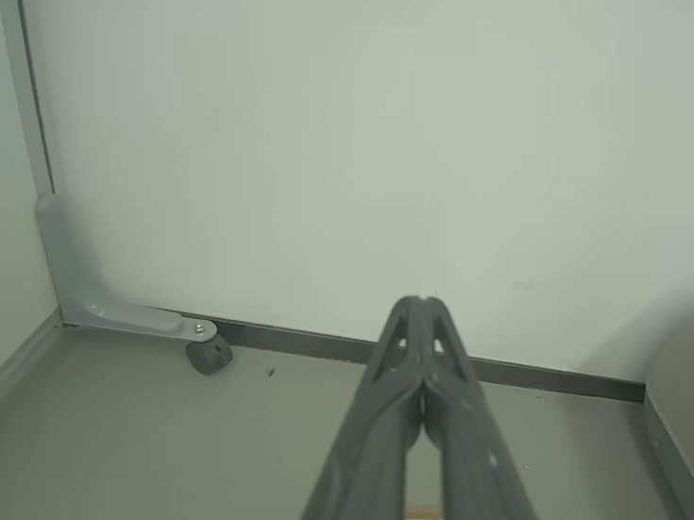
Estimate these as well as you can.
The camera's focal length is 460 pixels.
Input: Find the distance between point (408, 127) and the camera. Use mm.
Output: Approx. 580 mm
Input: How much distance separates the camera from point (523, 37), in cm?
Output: Approx. 51.0 cm
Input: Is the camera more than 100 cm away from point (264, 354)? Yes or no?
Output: No
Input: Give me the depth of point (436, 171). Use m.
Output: Approx. 0.603 m
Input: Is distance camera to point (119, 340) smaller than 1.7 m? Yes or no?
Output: Yes
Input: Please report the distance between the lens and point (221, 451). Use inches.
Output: Approx. 24.6 in
